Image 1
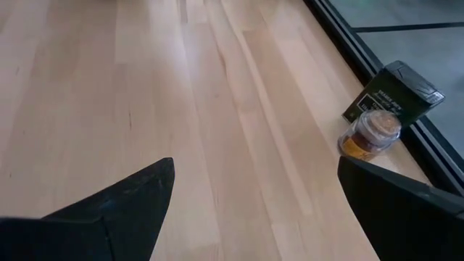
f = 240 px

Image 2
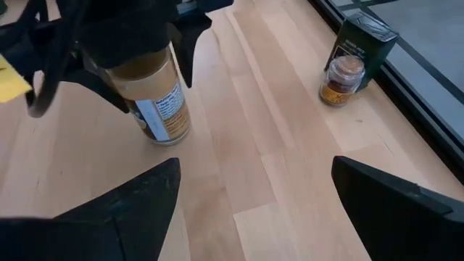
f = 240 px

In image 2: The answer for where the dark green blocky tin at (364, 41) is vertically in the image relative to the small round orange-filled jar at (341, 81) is up.
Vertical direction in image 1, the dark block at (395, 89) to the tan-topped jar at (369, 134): down.
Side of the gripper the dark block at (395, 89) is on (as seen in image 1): right
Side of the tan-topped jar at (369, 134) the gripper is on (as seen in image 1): left
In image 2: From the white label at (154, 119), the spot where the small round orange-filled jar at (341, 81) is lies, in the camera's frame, 206 millimetres right, 47 millimetres up and 38 millimetres forward.
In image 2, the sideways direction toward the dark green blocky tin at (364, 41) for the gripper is right.
